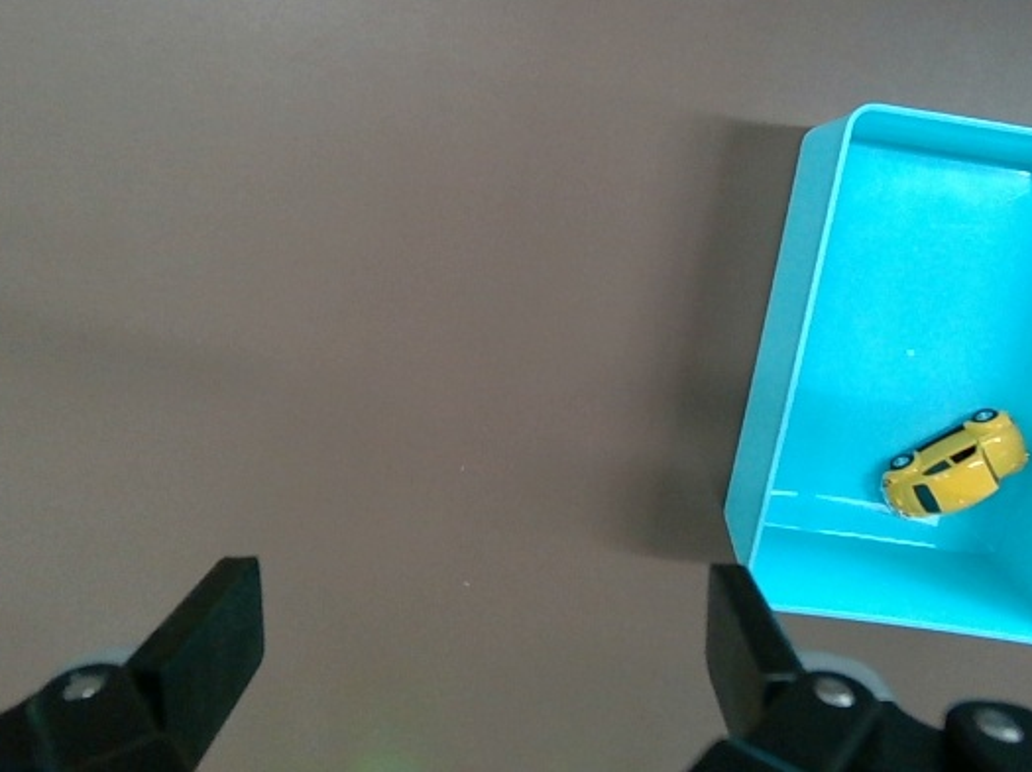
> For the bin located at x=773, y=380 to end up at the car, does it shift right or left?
right
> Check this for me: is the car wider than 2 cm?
yep
